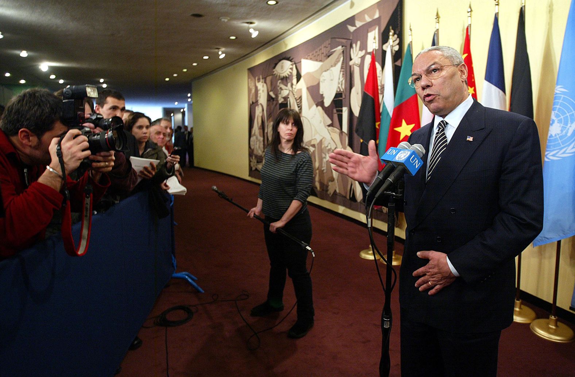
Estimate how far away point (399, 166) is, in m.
1.150
